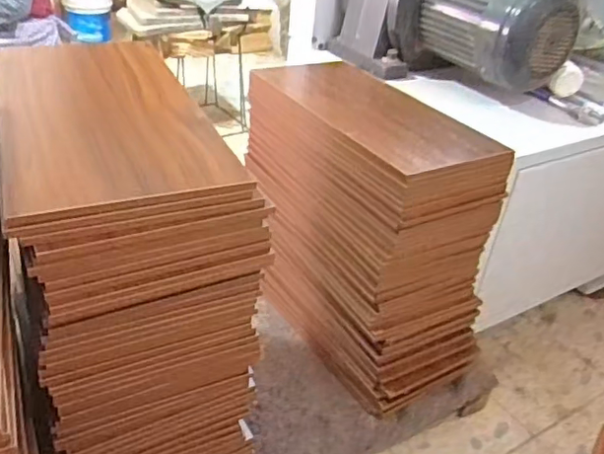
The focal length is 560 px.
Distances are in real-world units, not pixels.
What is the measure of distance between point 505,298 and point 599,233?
33.7 cm

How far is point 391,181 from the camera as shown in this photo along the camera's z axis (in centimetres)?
87.2

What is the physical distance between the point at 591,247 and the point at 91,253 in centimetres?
153.7

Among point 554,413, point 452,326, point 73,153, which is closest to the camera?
point 73,153

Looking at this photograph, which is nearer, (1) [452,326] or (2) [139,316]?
(2) [139,316]

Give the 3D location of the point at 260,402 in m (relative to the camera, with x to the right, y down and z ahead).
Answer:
(-0.080, 0.339, 1.092)

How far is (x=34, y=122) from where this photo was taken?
66.0 cm

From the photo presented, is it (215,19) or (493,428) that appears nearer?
(493,428)

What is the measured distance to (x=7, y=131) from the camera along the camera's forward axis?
2.084 feet

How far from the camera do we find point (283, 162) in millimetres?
1145

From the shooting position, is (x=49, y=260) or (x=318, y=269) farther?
(x=318, y=269)

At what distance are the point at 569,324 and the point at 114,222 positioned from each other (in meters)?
1.51

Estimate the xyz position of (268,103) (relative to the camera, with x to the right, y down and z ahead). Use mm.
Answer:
(-68, -250, 1138)

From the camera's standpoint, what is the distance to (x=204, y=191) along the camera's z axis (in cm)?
57.3

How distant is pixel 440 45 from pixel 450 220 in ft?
1.52

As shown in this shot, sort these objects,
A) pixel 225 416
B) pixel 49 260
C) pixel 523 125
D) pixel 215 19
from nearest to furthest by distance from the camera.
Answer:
pixel 49 260, pixel 225 416, pixel 523 125, pixel 215 19

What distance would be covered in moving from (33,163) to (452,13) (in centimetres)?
92.2

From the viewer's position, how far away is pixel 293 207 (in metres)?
1.16

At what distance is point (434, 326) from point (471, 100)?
52.8 centimetres

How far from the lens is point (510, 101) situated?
1.23 m

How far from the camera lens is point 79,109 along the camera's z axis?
706 millimetres

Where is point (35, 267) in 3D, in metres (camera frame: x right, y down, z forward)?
(-0.244, 0.038, 0.512)

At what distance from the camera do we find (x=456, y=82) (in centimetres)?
128.6
